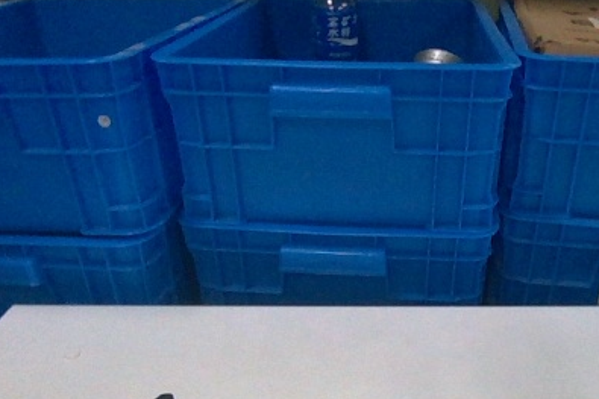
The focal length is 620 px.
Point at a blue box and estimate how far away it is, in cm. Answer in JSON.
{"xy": [385, 138], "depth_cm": 54.5}
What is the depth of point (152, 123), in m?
0.551
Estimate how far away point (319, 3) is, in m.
0.801
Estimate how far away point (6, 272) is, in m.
0.578
